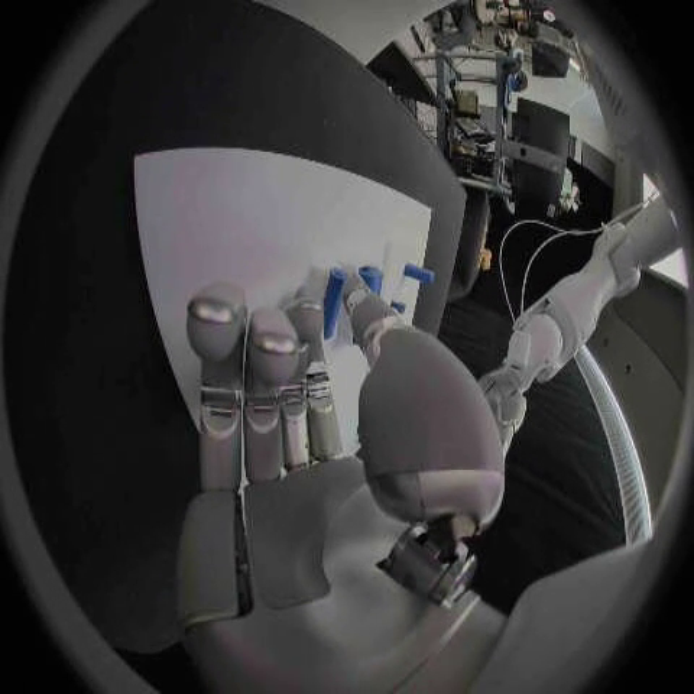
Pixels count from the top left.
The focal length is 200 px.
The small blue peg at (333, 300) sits 6 in from the camera.
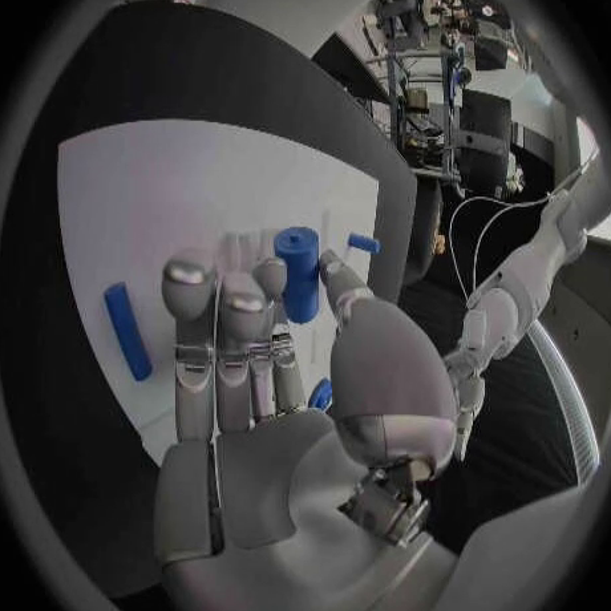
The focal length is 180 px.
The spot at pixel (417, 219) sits 44 in from the camera.
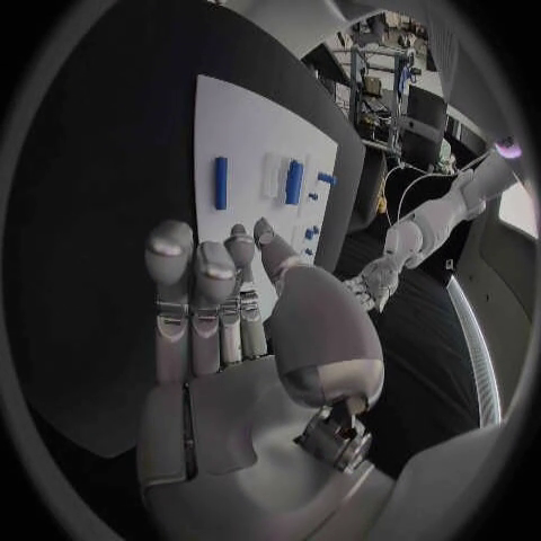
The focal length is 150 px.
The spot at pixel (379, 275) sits 13 in from the camera.
